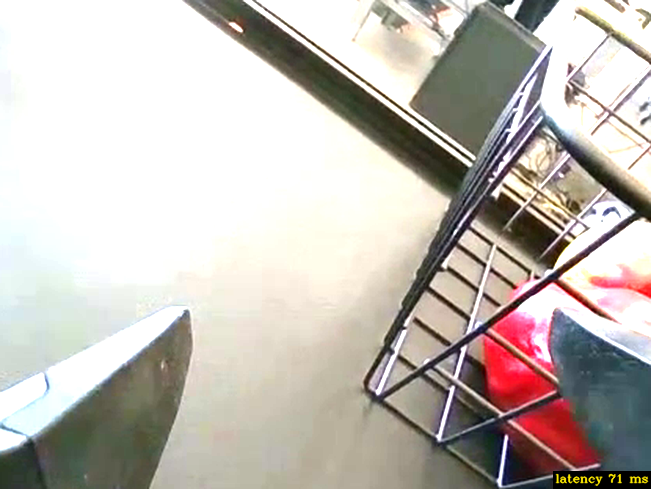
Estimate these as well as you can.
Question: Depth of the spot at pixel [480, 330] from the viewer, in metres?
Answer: ~0.140 m

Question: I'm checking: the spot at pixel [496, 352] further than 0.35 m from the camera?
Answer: no

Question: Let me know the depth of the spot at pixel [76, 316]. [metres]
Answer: ~0.160 m

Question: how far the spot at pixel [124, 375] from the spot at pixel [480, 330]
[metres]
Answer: ~0.096 m

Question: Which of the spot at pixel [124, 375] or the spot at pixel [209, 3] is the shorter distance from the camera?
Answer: the spot at pixel [124, 375]

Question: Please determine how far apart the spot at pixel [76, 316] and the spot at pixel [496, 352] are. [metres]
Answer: ~0.153 m

